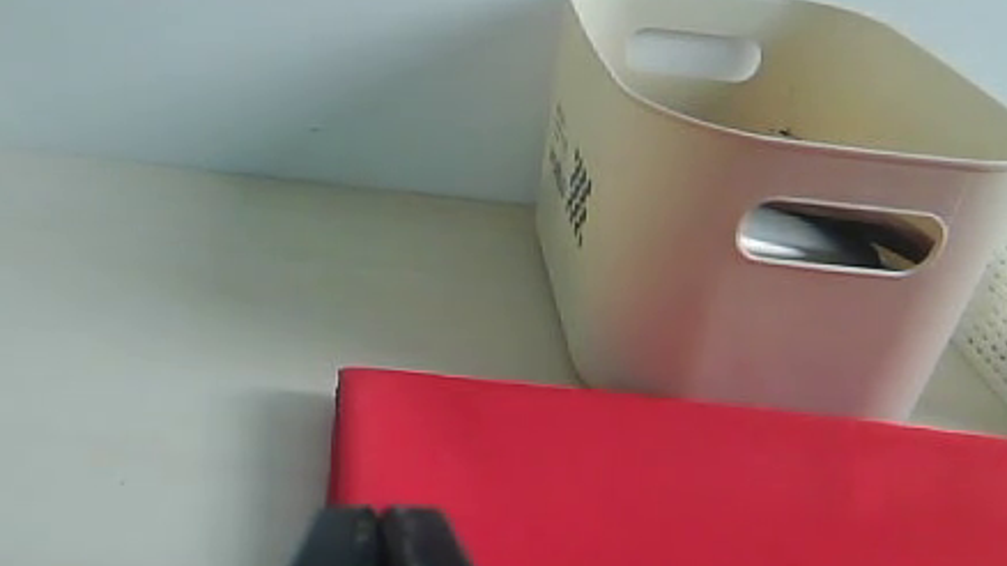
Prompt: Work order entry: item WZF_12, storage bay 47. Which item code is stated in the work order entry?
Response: WZF_12

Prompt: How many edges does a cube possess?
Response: Twelve

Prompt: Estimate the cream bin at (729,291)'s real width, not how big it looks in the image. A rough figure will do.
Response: 0.23 m

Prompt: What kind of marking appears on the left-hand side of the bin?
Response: Dark printed markings

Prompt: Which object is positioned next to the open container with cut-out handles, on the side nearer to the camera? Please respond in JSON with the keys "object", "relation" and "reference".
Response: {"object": "red flat-topped object", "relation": "next to", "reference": "open container with cut-out handles"}

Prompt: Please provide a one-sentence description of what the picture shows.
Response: A cream plastic bin with cut-out handles stands on a pale surface against a light wall, with a red object in front of it and the dark tips of a gripper at the lower edge.

